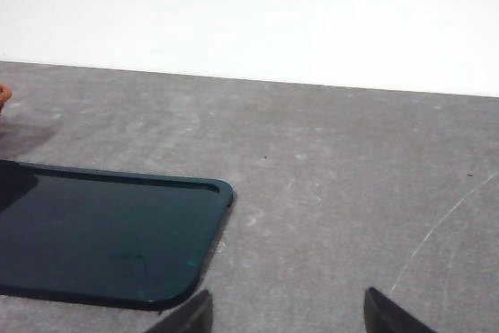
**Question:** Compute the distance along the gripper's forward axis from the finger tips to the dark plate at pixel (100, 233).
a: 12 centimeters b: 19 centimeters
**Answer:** b

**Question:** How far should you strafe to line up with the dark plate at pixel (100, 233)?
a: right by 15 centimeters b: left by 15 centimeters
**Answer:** b

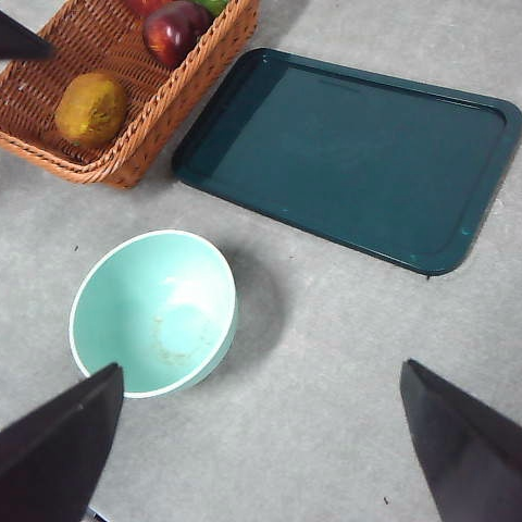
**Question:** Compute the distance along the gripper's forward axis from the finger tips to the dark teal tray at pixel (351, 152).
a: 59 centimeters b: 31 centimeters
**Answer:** b

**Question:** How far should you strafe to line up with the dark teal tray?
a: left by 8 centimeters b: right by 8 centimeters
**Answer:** b

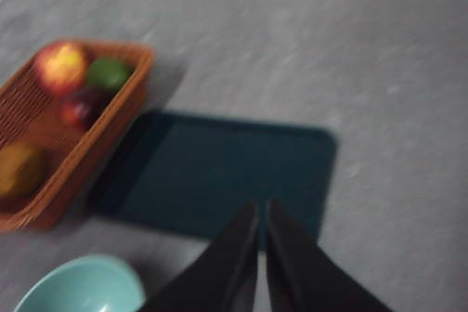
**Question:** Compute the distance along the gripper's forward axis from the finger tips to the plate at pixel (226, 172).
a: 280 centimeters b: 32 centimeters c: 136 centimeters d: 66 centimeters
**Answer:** b

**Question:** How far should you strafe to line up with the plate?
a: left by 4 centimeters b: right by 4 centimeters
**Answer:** a

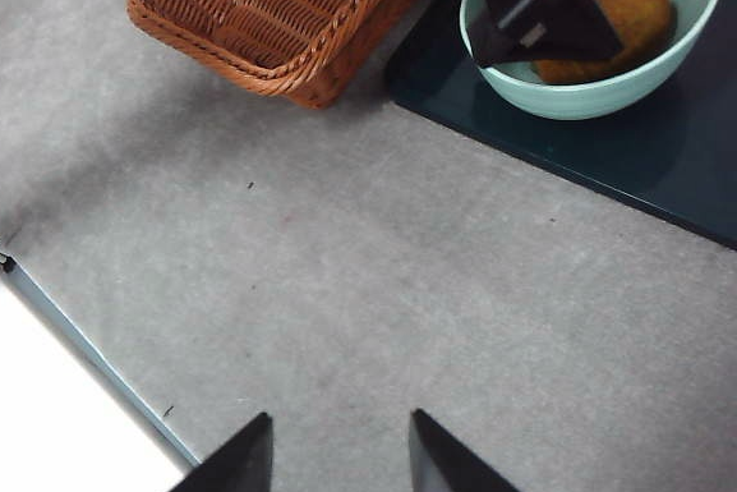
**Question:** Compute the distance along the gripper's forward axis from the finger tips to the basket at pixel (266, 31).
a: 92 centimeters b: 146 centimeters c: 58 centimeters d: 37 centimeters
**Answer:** d

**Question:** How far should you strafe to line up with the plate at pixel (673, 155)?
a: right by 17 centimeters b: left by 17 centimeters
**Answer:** a

